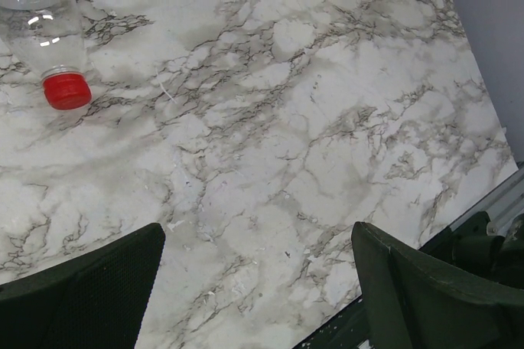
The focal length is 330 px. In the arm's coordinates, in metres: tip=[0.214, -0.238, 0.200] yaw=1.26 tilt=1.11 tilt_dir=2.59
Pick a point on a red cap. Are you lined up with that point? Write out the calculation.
Red cap: pixel (67, 91)
Going straight down, the gripper lands at: (176, 239)
Error right in the image ≈ -0.097 m
Error up in the image ≈ 0.111 m
Image right, in the arm's axes = (cos(yaw), sin(yaw)) = (cos(1.26), sin(1.26)) = (0.306, 0.952)
Image up, in the arm's axes = (-sin(yaw), cos(yaw)) = (-0.952, 0.306)
Move = error right × image right + error up × image up = -0.097 × (0.306, 0.952) + 0.111 × (-0.952, 0.306) = (-0.135, -0.058) m
Target = tip + move = (0.214, -0.238) + (-0.135, -0.058) = (0.079, -0.296) m
Distance to move = √((-0.135)² + (-0.058)²) = 0.147 m
Lined up (within 0.02 m)? 0.147 ≥ 0.02, so no
